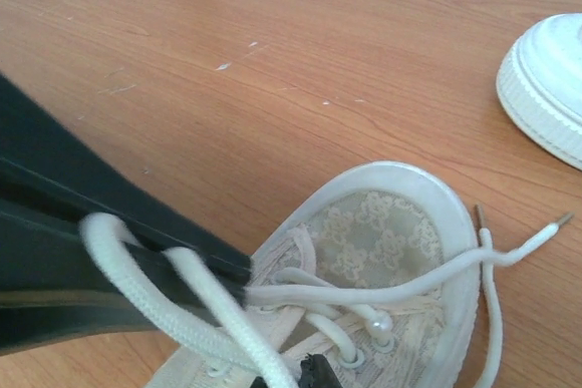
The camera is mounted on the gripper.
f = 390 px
In an upside-down mirrored copy of this picture, flipped only top to bottom, which half holds the ribbed sole at (578,142): left or right?
right
If this image is rotated 90 degrees clockwise, would the ribbed sole at (578,142) end up above or below the gripper?
below
